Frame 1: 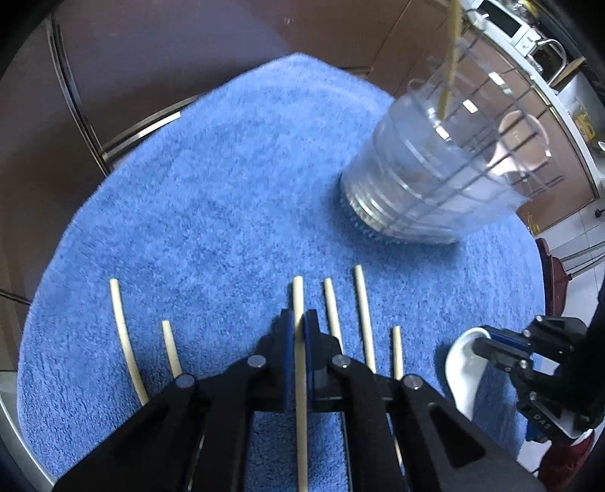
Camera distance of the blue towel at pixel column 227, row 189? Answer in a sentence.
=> It's 14.7cm away.
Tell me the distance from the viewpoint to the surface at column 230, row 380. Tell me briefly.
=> 7.1cm from the camera.
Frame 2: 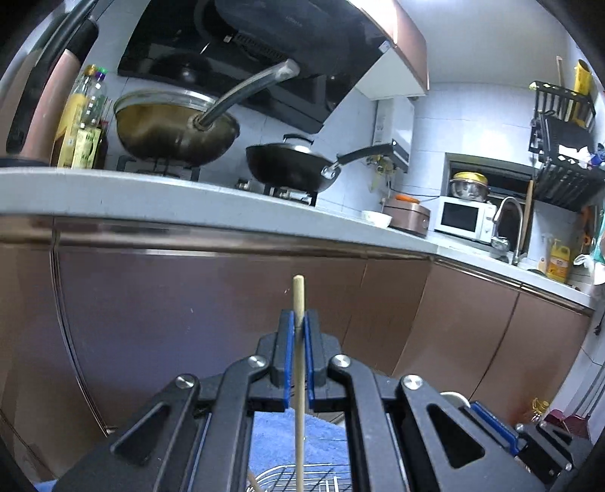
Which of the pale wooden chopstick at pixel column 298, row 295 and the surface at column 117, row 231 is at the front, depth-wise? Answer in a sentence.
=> The pale wooden chopstick at pixel column 298, row 295 is nearer.
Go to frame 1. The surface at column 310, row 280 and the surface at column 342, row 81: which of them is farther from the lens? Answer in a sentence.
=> It would be the surface at column 342, row 81.
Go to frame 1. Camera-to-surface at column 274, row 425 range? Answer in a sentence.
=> I'd estimate 10.9cm.
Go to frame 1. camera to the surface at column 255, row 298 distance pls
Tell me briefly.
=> Looks like 13.1cm.
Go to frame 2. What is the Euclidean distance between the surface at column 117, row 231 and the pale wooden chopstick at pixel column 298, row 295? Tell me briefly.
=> Around 20.7cm, point to point.
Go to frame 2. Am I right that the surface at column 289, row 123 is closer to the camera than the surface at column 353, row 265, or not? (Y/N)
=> N.
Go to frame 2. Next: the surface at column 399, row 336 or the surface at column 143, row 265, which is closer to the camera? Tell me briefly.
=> The surface at column 143, row 265.
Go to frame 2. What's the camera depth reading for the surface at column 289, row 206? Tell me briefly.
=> Depth: 32.6cm.
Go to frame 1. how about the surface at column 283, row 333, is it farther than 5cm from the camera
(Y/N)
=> Y.
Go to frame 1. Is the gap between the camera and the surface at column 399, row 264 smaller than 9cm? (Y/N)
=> N.
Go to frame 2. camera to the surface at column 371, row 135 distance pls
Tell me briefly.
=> Approximately 130.5cm.
